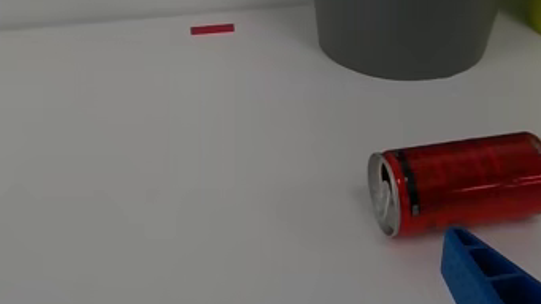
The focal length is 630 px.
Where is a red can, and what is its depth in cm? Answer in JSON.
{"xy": [470, 182], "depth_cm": 36.2}
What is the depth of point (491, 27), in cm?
54.4
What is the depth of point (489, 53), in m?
0.568
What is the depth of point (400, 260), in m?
0.368
